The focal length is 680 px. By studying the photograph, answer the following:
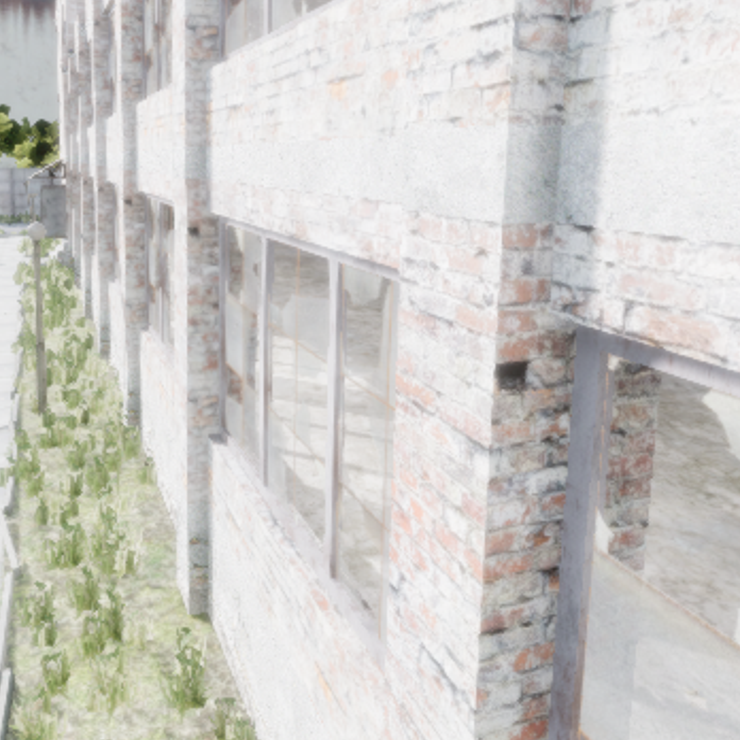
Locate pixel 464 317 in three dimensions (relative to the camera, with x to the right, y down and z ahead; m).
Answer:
(0.30, -0.19, 2.38)

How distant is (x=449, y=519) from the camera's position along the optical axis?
2.62 m

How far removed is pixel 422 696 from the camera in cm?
297

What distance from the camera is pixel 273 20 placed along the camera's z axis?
180 inches

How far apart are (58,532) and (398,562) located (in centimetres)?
678

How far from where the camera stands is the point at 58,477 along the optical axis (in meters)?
9.68

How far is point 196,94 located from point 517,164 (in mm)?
4538

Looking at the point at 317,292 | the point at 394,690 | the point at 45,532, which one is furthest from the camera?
the point at 317,292

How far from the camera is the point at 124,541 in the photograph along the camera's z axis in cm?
761

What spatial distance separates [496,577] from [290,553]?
8.81 ft

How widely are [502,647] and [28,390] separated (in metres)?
12.3

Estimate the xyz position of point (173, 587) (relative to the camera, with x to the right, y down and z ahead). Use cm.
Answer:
(-217, 230, 762)

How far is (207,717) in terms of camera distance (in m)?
6.09

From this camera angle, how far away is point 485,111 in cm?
212

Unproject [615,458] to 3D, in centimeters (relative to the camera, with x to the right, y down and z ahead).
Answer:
(82, 27, 263)

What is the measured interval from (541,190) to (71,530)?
23.4ft

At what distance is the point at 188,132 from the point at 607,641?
16.2 feet

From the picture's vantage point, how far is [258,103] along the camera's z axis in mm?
4552

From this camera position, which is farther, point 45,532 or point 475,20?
point 45,532

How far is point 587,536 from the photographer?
251 centimetres

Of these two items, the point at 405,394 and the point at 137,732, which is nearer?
the point at 405,394

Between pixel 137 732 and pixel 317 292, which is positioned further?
pixel 317 292

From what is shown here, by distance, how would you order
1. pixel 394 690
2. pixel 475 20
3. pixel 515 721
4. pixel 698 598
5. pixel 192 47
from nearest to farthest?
pixel 475 20
pixel 515 721
pixel 394 690
pixel 192 47
pixel 698 598
